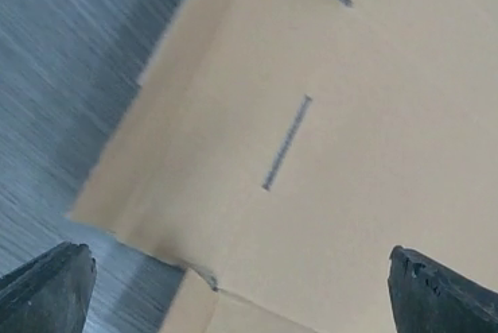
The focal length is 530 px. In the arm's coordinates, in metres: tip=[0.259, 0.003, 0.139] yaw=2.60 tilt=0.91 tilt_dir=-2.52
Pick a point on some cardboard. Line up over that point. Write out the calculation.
Cardboard: at (306, 132)
Going straight down, the gripper lands at: (125, 216)
Offset right in the image ≈ 0.104 m
Offset up in the image ≈ 0.044 m
Image right, in the arm's axes = (cos(yaw), sin(yaw)) = (cos(2.60), sin(2.60)) = (-0.857, 0.516)
Image up, in the arm's axes = (-sin(yaw), cos(yaw)) = (-0.516, -0.857)
Move = offset right × image right + offset up × image up = 0.104 × (-0.857, 0.516) + 0.044 × (-0.516, -0.857) = (-0.112, 0.016) m
New position = tip + move = (0.259, 0.003) + (-0.112, 0.016) = (0.147, 0.019) m
Length of the move = √((-0.112)² + 0.016²) = 0.113 m
Lined up to begin with (within 0.02 m)? 0.113 ≥ 0.02, so no
